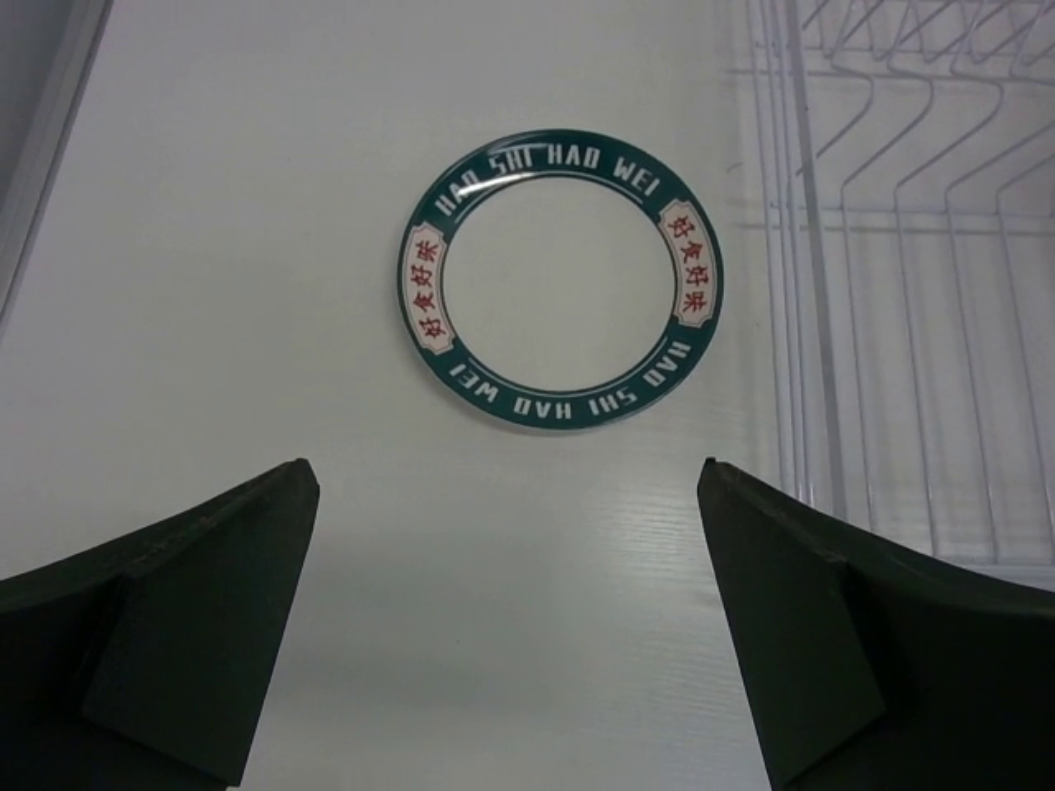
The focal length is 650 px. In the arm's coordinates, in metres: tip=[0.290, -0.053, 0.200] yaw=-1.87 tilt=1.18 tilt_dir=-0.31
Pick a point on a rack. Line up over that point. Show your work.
Rack: at (907, 111)
Spot straight below the gripper: (510, 544)
Gap right in the image ≈ 0.251 m
Gap up in the image ≈ 0.263 m
Image right, in the arm's axes = (cos(yaw), sin(yaw)) = (cos(-1.87), sin(-1.87)) = (-0.295, -0.956)
Image up, in the arm's axes = (-sin(yaw), cos(yaw)) = (0.956, -0.295)
Move = gap right × image right + gap up × image up = 0.251 × (-0.295, -0.956) + 0.263 × (0.956, -0.295) = (0.177, -0.318) m
Goal = tip + move = (0.290, -0.053) + (0.177, -0.318) = (0.467, -0.371) m
Distance to move = √(0.177² + (-0.318)²) = 0.364 m
Already lined up (within 0.02 m)? 0.364 ≥ 0.02, so no
